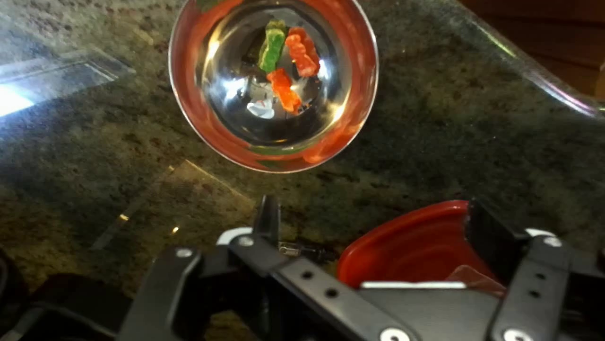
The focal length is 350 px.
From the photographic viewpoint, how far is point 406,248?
0.31m

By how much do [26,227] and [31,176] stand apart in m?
0.06

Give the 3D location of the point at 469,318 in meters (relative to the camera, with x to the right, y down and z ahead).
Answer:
(0.040, 0.036, 0.085)

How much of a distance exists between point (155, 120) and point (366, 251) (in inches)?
8.31

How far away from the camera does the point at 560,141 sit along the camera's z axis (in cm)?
26.4

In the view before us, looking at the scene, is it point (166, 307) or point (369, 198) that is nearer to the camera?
point (166, 307)

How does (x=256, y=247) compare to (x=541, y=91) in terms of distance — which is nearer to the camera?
(x=256, y=247)

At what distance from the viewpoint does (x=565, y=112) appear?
255mm

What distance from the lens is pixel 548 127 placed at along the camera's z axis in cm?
26.1

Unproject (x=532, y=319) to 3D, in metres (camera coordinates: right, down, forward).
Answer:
(0.048, 0.031, 0.073)

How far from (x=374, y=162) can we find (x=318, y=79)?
8.3 centimetres

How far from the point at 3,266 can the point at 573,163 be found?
1.766 feet

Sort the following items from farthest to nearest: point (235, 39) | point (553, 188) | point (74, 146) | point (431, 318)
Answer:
point (74, 146) → point (553, 188) → point (235, 39) → point (431, 318)

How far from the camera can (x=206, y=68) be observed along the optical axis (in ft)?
0.80

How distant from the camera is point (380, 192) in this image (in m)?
0.30

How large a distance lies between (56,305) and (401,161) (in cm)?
35.0

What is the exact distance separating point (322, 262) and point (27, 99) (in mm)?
290

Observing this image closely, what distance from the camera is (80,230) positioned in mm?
343

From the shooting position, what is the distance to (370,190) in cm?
29.6

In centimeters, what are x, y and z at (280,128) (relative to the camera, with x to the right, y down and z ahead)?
(-1.9, -3.4, 26.8)

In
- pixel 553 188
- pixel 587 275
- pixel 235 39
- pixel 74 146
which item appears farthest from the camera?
pixel 74 146

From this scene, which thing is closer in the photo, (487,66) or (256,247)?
(256,247)

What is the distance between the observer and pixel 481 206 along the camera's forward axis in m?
0.14
